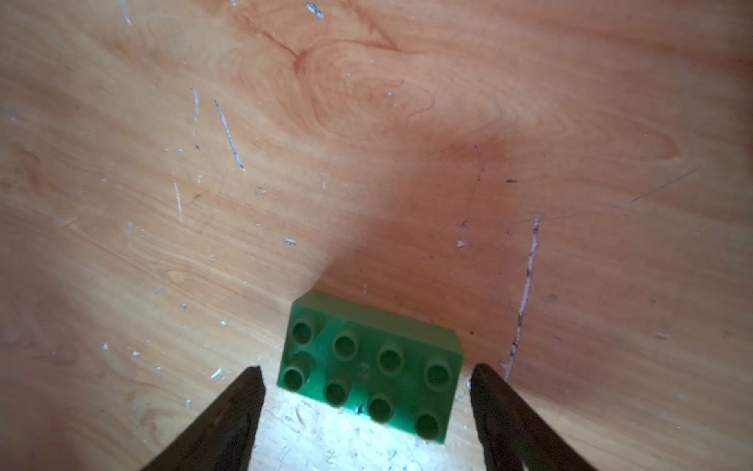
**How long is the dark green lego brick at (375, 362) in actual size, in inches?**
2.4 inches.

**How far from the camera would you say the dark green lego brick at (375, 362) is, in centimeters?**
9.3 centimeters.

